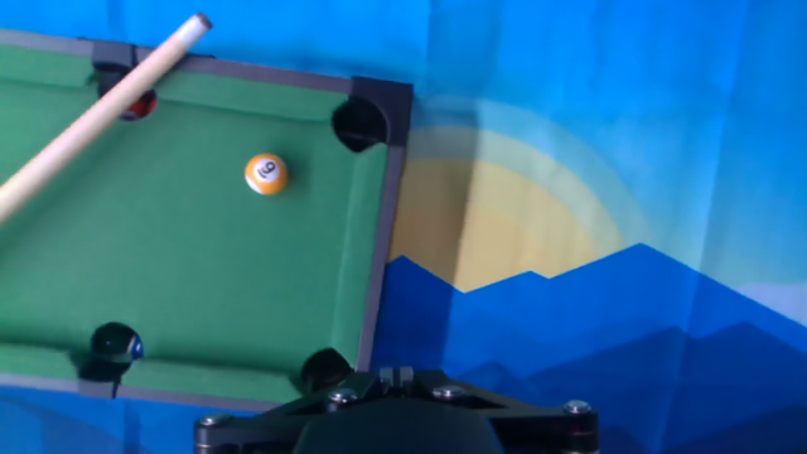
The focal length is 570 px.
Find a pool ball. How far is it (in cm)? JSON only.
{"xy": [265, 174], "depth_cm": 34.8}
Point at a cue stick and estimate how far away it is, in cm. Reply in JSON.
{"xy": [38, 172], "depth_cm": 33.6}
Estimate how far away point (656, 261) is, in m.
0.459
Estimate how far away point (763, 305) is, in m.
0.472
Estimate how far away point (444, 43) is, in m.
0.413
